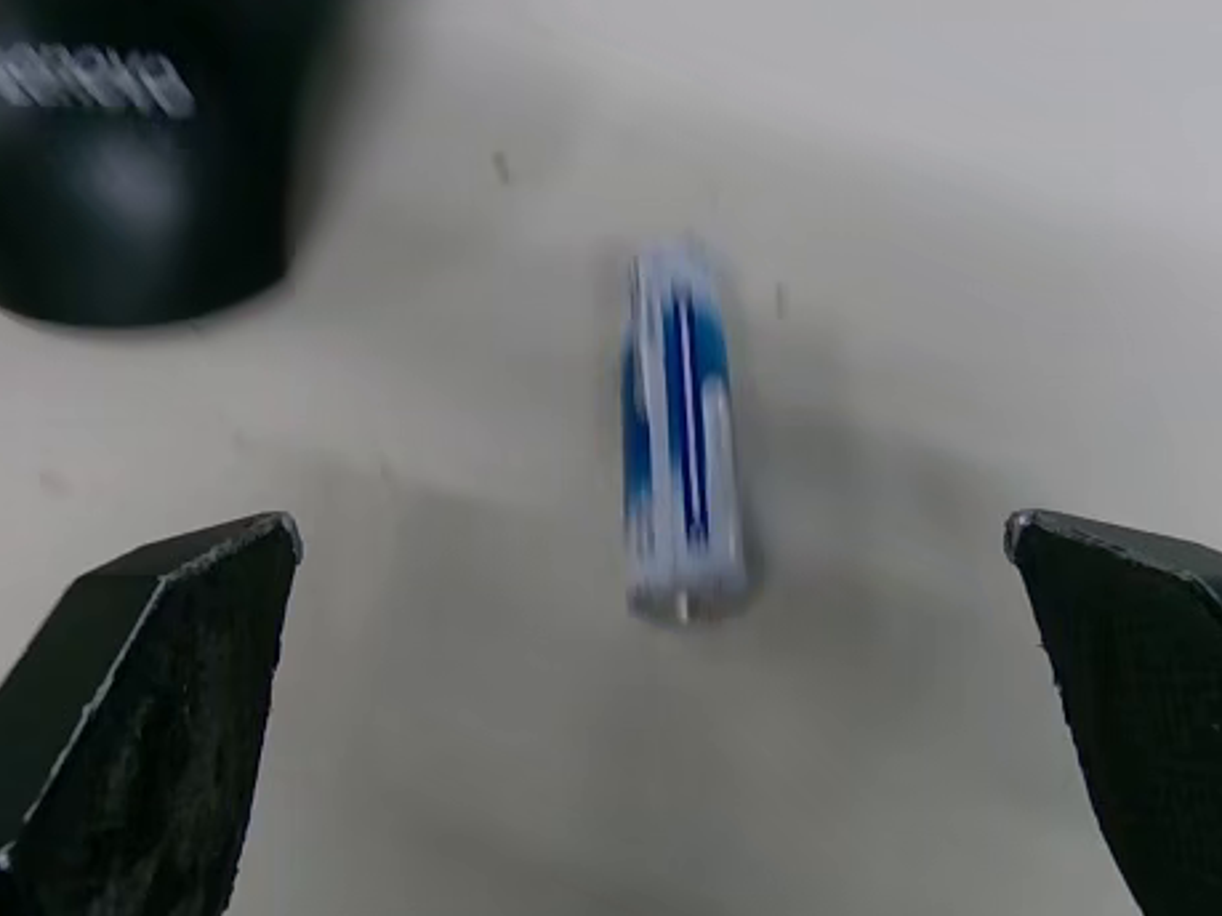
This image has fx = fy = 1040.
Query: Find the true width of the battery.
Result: 1.3 cm
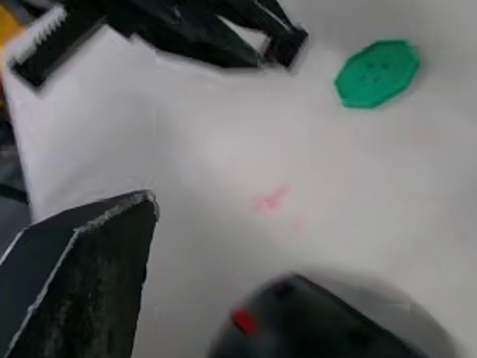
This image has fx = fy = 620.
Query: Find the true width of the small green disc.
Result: 4.4 cm
